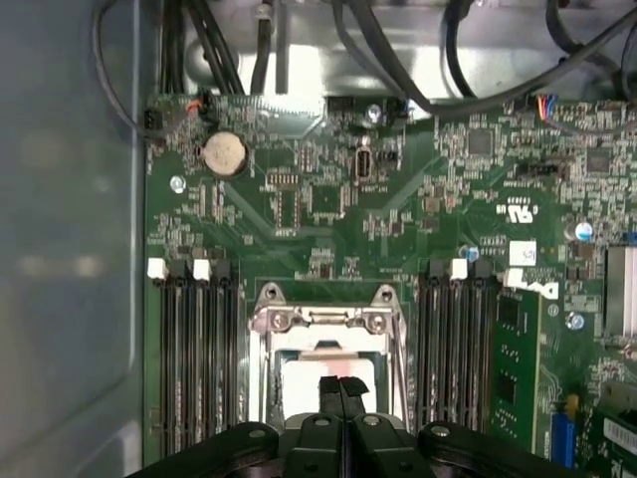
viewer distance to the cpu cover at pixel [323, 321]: 187 millimetres
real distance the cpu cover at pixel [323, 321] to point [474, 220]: 87 millimetres
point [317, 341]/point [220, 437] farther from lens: Point [317, 341]
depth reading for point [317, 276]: 192 millimetres
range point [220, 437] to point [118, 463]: 115 millimetres
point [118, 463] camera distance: 177 millimetres
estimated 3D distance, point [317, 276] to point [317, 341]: 31 millimetres
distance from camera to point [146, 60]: 194 millimetres
